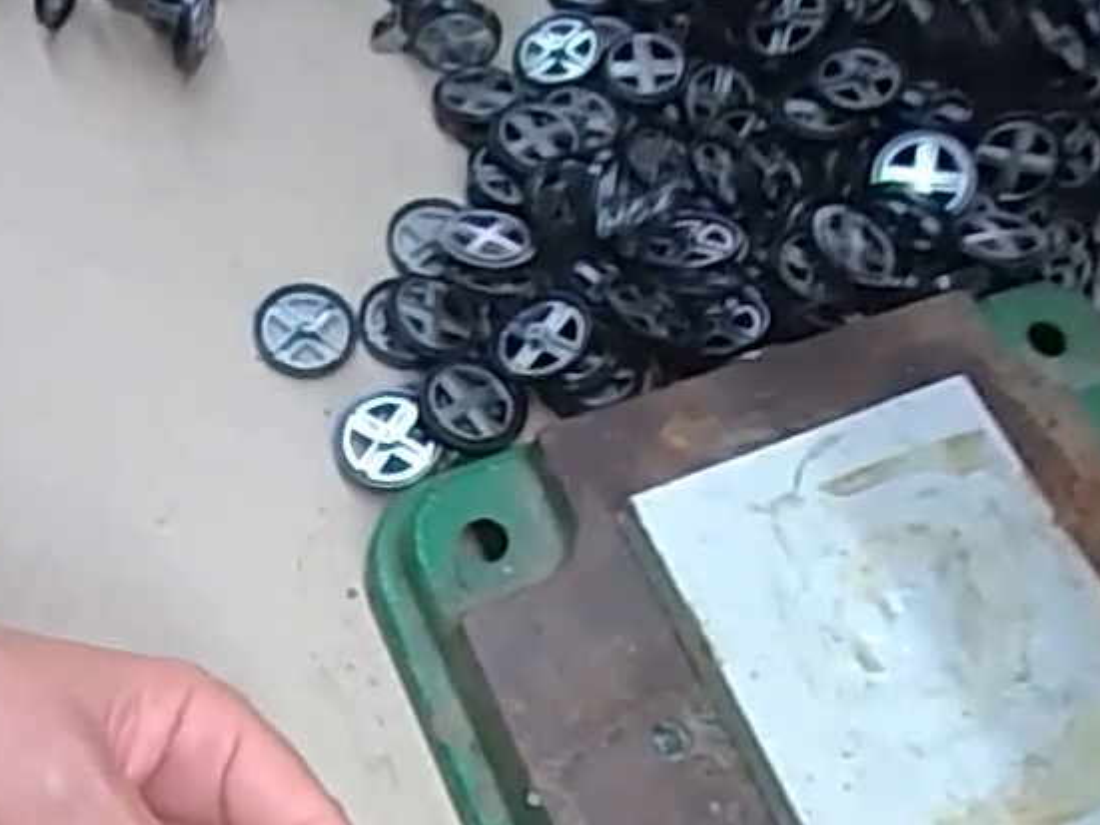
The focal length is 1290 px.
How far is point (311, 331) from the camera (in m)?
0.349
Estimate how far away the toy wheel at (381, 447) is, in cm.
33.5
